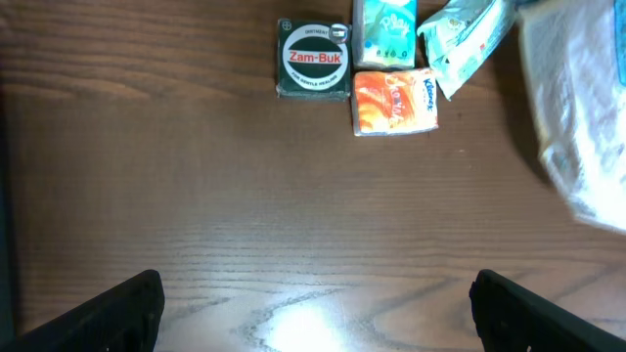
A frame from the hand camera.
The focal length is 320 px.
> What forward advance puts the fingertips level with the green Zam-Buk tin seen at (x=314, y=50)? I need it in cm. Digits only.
21.8
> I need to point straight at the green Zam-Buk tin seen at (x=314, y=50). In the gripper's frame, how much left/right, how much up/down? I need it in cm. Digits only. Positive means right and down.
(-0.1, -5.0)
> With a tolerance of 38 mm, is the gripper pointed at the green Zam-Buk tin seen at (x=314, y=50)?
Nope.
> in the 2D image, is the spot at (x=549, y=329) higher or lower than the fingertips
Lower.
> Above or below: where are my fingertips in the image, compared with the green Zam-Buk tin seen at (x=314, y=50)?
Below.
